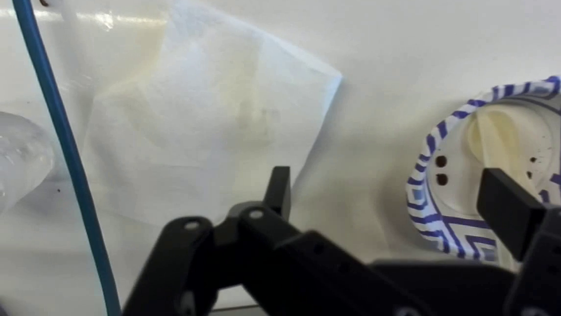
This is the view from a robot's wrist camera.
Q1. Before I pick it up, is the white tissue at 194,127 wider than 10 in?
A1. no

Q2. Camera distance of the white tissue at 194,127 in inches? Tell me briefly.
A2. The depth is 10.5 in.

